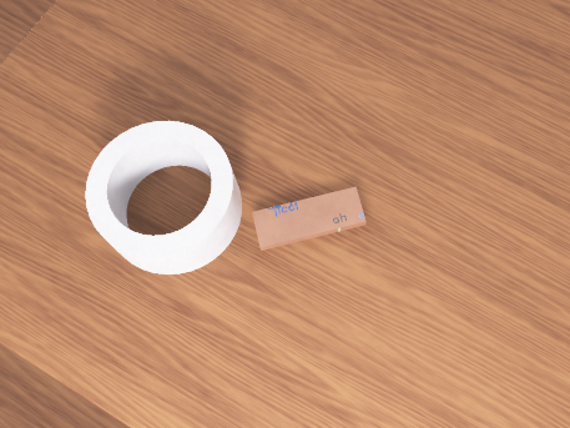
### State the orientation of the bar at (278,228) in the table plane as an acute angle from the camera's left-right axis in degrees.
13

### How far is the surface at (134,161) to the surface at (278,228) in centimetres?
12.1

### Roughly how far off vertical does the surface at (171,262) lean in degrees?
0

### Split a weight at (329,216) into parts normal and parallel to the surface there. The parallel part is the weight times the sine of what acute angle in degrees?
0

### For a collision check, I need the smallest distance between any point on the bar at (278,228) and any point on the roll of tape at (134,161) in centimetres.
0.9

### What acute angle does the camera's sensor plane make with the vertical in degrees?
69

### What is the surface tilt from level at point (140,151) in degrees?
89

